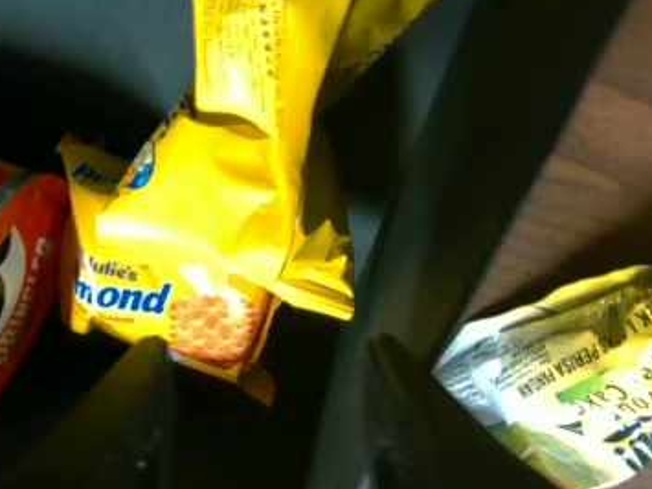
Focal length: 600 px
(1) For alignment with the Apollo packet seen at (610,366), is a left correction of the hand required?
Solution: No
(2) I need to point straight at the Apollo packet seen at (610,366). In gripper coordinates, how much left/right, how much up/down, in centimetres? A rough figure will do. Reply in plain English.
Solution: The alignment correction needed for the Apollo packet seen at (610,366) in the end effector's frame is 8 centimetres to the right and 3 centimetres down.
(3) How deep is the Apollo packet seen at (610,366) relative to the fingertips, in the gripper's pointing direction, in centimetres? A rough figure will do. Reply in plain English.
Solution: Counting only the direction the gripper points, the Apollo packet seen at (610,366) is ahead of the jaw tips by 3 centimetres.
